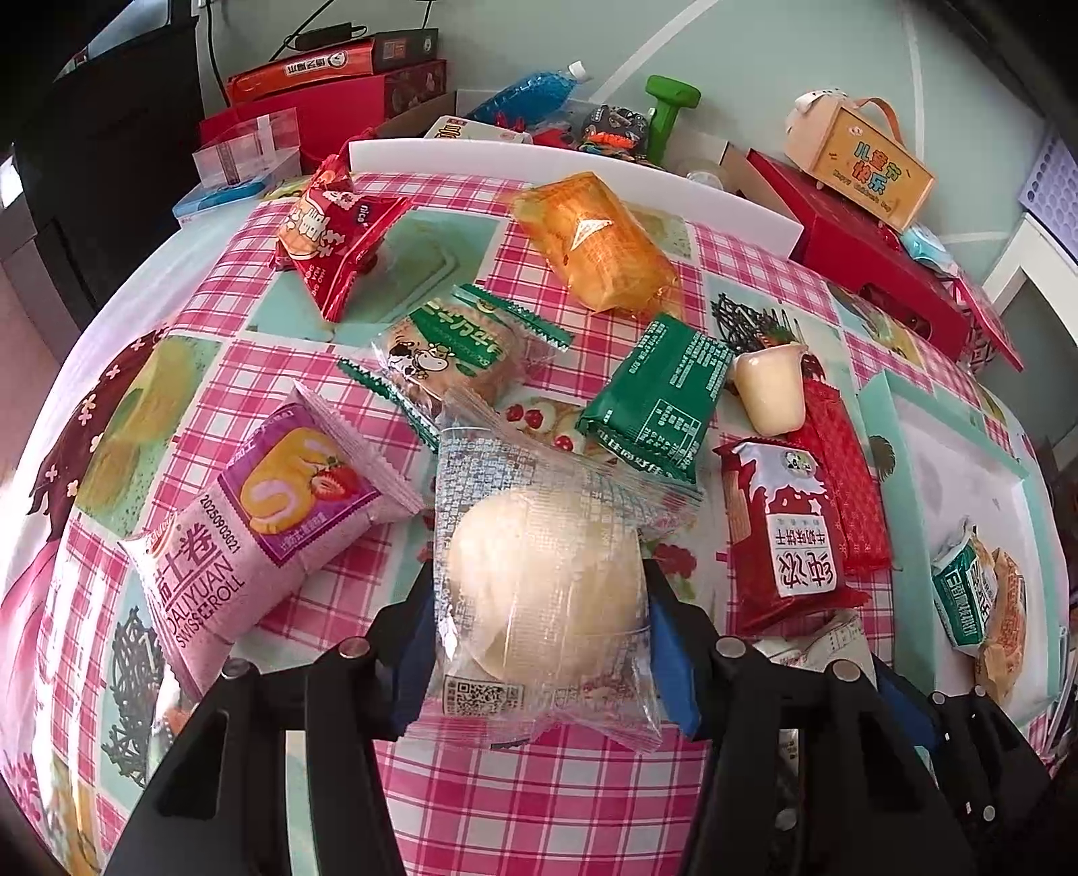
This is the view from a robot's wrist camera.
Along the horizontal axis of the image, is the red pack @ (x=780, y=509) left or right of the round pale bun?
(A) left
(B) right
B
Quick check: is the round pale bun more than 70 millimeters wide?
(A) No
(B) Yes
A
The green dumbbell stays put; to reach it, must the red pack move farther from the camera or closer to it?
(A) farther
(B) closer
A
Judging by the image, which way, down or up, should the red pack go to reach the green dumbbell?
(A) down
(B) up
B
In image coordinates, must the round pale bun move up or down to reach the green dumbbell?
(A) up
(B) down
A
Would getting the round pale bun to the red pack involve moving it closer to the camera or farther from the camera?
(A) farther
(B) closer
A
